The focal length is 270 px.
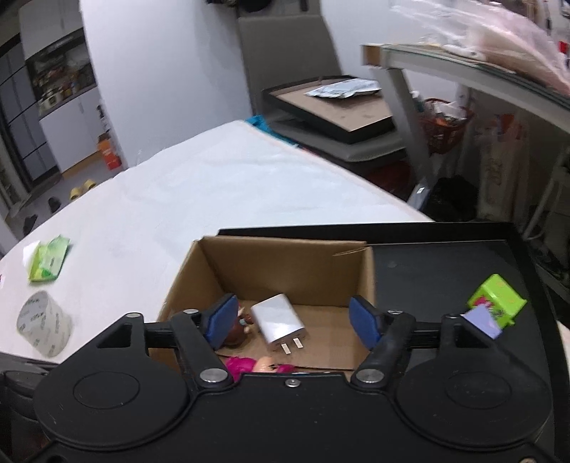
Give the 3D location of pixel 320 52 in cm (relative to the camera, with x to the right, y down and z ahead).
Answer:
(9.8, -65.3, 78.5)

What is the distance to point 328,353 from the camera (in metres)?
0.217

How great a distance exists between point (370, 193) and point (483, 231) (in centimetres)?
17.4

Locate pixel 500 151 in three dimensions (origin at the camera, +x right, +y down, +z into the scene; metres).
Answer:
(0.448, -0.180, 0.425)

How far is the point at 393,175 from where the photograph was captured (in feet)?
2.245

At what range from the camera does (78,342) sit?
0.239 m

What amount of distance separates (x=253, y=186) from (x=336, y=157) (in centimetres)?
19.7

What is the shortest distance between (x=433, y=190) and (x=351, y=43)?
0.601 metres

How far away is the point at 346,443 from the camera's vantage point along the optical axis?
0.120 ft

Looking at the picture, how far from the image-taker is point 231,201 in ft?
1.351

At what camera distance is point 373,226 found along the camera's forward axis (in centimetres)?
29.4

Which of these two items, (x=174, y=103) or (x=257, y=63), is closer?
(x=257, y=63)

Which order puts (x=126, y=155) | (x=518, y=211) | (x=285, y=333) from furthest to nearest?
(x=126, y=155) > (x=518, y=211) > (x=285, y=333)

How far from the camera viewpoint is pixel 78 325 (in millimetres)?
259

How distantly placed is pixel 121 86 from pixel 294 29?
3.250 ft

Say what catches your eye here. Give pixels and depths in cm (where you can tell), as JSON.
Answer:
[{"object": "black tray", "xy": [445, 256], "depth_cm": 28.1}, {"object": "magenta bear toy", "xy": [245, 363], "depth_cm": 19.8}, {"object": "tape roll", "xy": [44, 322]}, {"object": "cardboard box", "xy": [285, 264], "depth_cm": 22.0}, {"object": "white plug charger", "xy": [279, 319], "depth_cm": 22.8}, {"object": "green packet", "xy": [48, 258]}]

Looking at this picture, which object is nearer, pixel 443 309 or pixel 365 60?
pixel 443 309

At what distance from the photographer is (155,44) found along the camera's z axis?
1010mm
